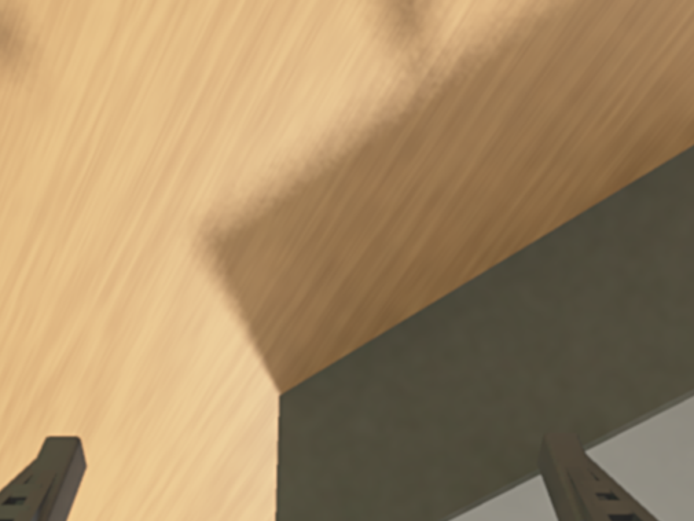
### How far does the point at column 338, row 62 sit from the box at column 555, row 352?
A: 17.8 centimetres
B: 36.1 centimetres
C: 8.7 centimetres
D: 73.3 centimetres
C: 8.7 centimetres

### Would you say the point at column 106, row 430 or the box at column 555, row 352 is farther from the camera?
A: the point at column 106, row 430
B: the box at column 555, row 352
A: the point at column 106, row 430

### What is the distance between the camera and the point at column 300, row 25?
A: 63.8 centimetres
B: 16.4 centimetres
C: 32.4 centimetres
B: 16.4 centimetres

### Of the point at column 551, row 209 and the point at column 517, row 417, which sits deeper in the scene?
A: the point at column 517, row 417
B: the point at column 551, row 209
B: the point at column 551, row 209

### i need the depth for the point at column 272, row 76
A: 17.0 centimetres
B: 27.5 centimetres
A: 17.0 centimetres

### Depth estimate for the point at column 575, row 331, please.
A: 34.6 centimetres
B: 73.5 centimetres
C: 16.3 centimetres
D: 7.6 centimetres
C: 16.3 centimetres

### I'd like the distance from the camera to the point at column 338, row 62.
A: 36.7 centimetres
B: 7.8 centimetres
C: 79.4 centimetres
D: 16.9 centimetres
D: 16.9 centimetres

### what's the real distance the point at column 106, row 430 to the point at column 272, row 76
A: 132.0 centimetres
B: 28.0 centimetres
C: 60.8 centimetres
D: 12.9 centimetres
D: 12.9 centimetres

